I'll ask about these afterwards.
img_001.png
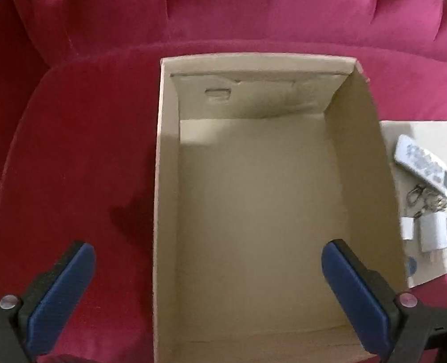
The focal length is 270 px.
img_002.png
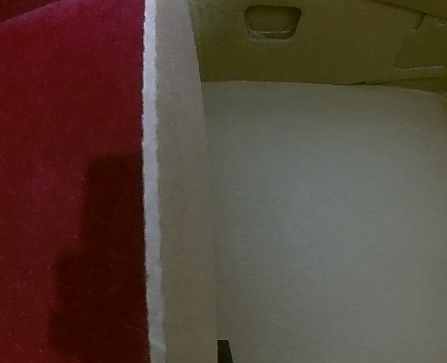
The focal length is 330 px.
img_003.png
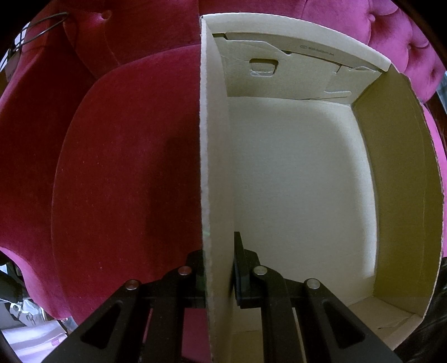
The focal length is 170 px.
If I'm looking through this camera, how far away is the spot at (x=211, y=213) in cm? 6.3 centimetres
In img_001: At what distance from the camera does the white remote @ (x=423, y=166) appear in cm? 30.9 centimetres
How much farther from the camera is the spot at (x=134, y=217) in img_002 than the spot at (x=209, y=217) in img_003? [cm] 10.8 centimetres
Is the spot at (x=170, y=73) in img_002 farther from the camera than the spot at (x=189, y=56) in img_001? no
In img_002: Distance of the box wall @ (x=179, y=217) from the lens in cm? 7.0 centimetres
